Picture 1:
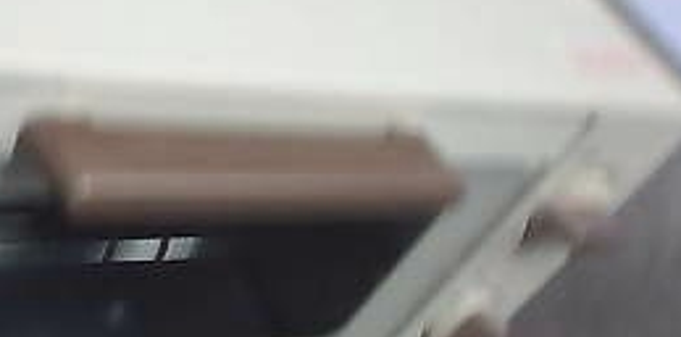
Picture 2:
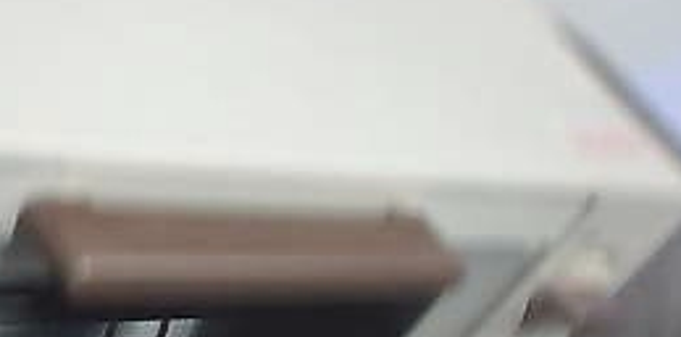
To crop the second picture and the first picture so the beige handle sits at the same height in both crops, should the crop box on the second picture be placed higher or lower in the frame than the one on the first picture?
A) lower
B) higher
A
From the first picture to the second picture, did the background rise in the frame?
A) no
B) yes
A
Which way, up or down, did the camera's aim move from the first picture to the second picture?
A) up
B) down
A
